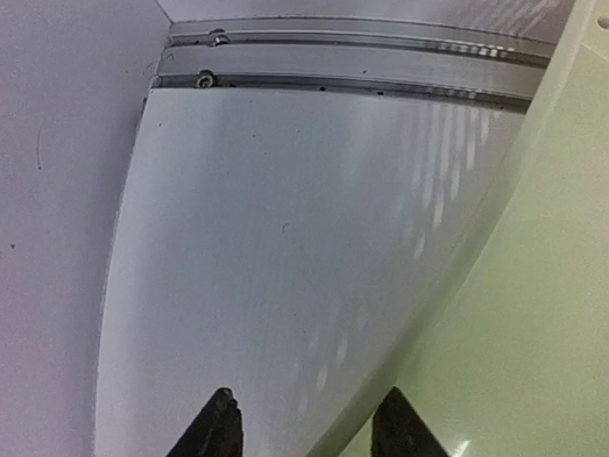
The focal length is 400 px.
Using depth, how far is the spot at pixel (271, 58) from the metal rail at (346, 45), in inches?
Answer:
It's about 1.6 in.
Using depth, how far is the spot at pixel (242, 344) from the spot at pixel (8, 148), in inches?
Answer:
It's about 5.2 in.
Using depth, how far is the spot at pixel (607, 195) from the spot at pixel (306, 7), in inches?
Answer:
It's about 7.1 in.
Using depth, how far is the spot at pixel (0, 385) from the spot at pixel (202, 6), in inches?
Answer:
It's about 9.0 in.
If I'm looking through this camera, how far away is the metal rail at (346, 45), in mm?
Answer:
198 mm or so.
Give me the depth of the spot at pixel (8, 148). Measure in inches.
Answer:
About 5.2 in from the camera.
